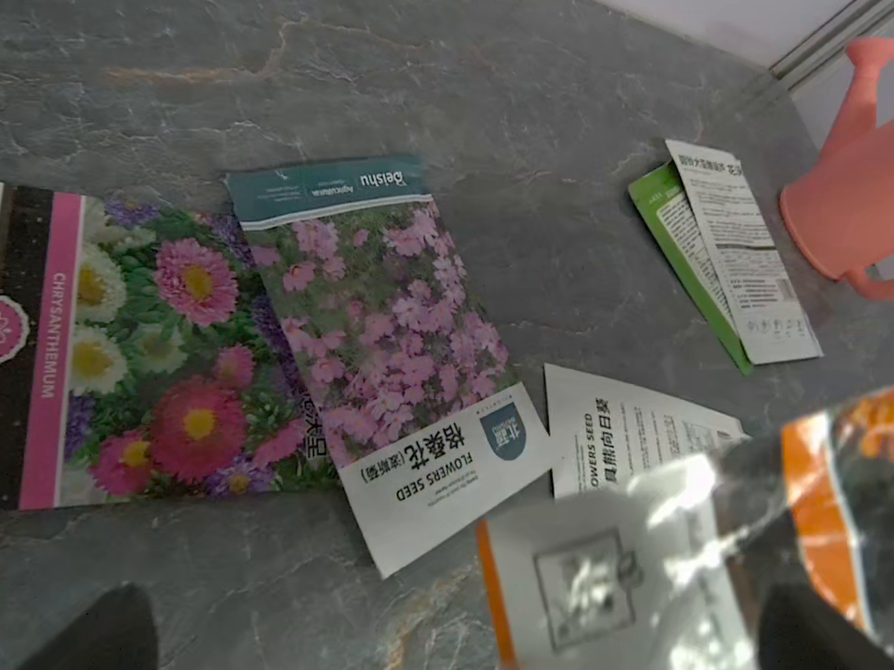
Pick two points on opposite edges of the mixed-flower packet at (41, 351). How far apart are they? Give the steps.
Physical size ≈ 11.3 cm
Edges: (32, 188), (50, 507)
Size in pixels = √((50 − 32)² + (507 − 188)²) = 320 px
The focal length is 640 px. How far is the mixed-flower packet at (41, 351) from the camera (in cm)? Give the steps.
Depth = focal length × physical size ÷ size in pixels = 640 × 11.3 ÷ 320 = 22.6 cm
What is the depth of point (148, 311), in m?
0.251
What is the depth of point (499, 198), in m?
0.392
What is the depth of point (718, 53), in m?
0.681
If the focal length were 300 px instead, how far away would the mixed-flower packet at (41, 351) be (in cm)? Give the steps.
Depth = focal length × physical size ÷ size in pixels = 300 × 11.3 ÷ 320 = 10.6 cm
